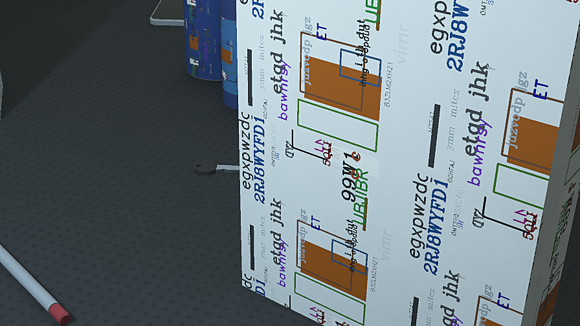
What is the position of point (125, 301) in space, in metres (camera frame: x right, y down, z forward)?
(-0.104, 0.088, 0.512)

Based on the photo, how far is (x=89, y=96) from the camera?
782mm

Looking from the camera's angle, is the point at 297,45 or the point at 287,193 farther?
the point at 287,193

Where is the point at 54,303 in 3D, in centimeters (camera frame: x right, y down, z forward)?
(-14.5, 8.6, 49.7)

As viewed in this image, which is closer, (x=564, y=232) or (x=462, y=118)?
(x=462, y=118)

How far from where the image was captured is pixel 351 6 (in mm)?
390

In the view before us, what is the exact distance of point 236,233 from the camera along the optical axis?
58.0 centimetres

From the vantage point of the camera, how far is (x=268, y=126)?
1.495ft

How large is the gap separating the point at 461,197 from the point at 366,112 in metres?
0.064

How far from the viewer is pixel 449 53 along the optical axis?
0.368 m

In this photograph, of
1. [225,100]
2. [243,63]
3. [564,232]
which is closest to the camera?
[564,232]

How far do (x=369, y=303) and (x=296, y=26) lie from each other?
16.2 centimetres

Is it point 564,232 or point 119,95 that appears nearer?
point 564,232

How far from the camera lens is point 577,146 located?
386 millimetres

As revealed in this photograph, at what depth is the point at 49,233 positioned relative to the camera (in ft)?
1.894

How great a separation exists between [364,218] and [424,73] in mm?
96

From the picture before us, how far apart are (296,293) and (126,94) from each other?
1.198 feet

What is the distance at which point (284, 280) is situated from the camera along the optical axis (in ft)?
1.637

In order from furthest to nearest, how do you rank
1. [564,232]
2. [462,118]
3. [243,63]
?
[243,63] → [564,232] → [462,118]

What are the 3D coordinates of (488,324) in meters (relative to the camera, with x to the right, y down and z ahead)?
(0.101, 0.083, 0.415)

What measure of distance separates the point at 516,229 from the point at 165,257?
0.851 feet

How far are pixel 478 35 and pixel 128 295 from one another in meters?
0.283

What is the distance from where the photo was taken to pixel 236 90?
2.466ft
